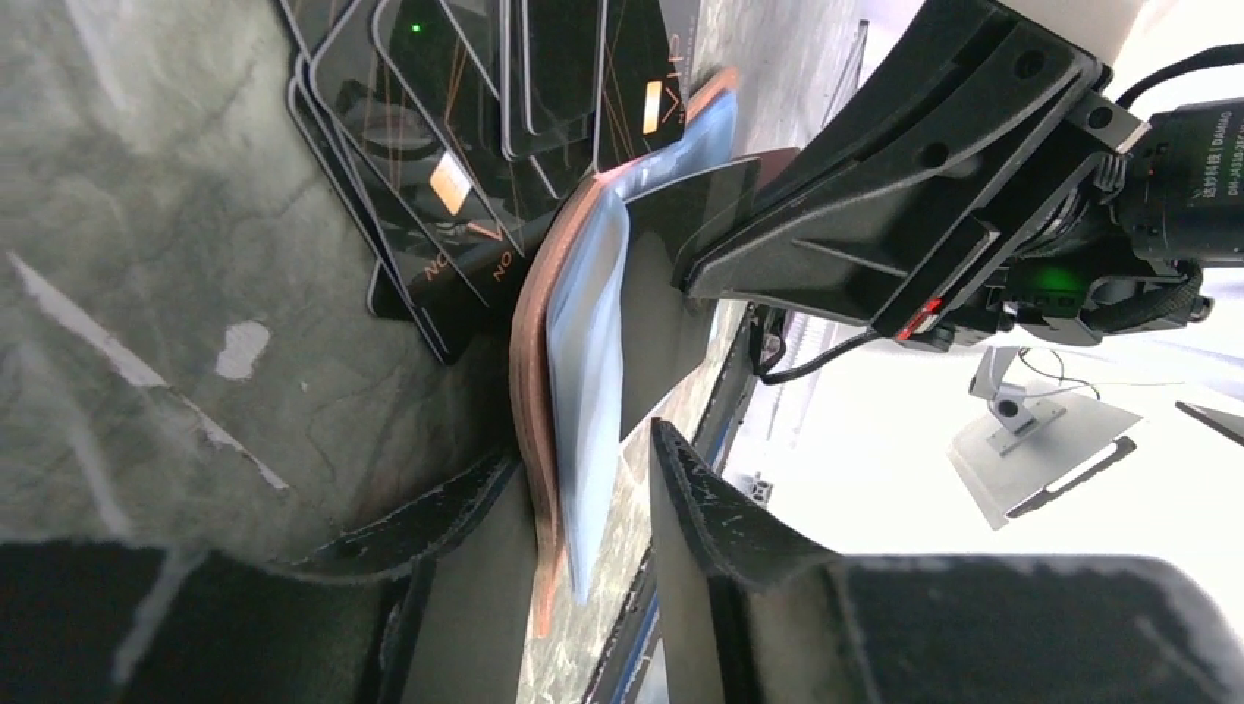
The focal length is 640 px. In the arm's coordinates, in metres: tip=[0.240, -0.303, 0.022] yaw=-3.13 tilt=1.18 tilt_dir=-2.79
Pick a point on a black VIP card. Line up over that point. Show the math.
Black VIP card: pixel (559, 65)
Going straight down, the gripper lands at: (591, 429)
Gap right in the image: about -0.004 m
Gap up in the image: about 0.079 m
Image right, in the arm's axes = (cos(yaw), sin(yaw)) = (cos(-3.13), sin(-3.13)) = (-1.000, -0.012)
Image up, in the arm's axes = (-sin(yaw), cos(yaw)) = (0.012, -1.000)
Move = gap right * image right + gap up * image up = -0.004 * (-1.000, -0.012) + 0.079 * (0.012, -1.000) = (0.005, -0.079) m
Goal = tip + move = (0.240, -0.303) + (0.005, -0.079) = (0.245, -0.382) m
Length of the move = sqrt(0.005^2 + (-0.079)^2) = 0.079 m
Lined up before moving (within 0.02 m)? 0.079 >= 0.02, so no
